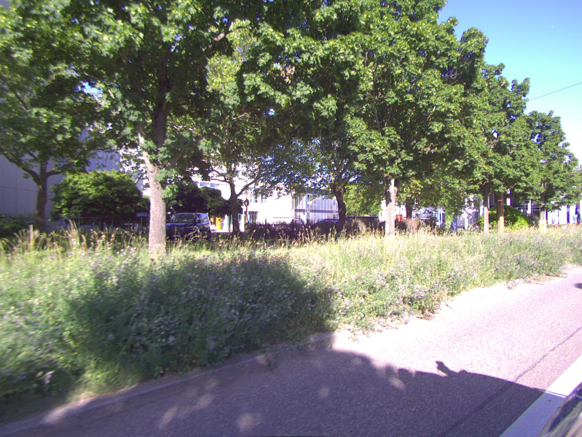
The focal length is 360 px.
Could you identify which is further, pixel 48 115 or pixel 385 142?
pixel 385 142

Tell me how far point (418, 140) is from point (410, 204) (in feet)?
82.2

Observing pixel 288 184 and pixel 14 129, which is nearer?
pixel 14 129

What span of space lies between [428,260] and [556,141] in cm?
3221

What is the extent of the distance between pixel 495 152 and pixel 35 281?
2534cm

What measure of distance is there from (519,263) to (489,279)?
1.81 metres

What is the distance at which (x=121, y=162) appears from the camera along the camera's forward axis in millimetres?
21384

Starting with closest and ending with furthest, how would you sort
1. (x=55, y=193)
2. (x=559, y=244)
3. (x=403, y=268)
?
1. (x=403, y=268)
2. (x=559, y=244)
3. (x=55, y=193)

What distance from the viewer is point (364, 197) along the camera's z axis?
39.3 meters

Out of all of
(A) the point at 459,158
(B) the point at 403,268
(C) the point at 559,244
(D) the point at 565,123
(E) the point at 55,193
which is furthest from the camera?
(D) the point at 565,123

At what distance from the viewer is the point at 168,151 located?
10.3 meters

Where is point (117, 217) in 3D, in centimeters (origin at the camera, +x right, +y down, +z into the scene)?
(-1461, -9, 3042)

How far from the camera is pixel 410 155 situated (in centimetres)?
1701

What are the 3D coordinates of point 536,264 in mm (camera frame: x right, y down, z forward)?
(5601, 1009, 8233)

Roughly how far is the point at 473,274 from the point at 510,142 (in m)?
21.0

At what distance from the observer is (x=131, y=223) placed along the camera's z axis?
19571mm

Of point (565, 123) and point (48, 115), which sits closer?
point (48, 115)

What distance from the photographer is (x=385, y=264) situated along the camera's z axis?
6605mm

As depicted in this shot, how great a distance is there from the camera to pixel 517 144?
24531mm

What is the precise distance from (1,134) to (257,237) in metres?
14.7

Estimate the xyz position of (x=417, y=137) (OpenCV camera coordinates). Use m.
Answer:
(5.93, -3.62, 16.84)

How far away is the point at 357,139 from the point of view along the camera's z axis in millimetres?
15122

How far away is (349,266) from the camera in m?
6.55
